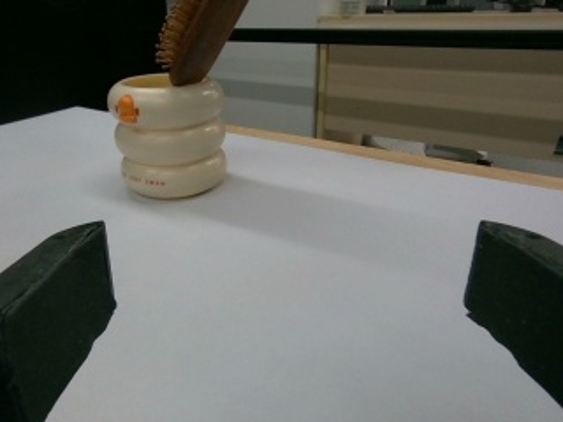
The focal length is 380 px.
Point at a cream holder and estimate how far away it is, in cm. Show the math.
Pixel: (171, 127)
Edge pixels: (115, 138), (224, 133)
Apparent size = √((224 - 115)² + (138 - 133)²) = 109 px
True size ≈ 9.8 cm
Distance from the camera = focal length × true size / apparent size = 380 × 9.8 / 109 = 34.2 cm
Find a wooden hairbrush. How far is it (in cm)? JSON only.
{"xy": [201, 20], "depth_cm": 27.8}
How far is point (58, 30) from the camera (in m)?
1.400
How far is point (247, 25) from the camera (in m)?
1.493
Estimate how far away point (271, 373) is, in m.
0.188
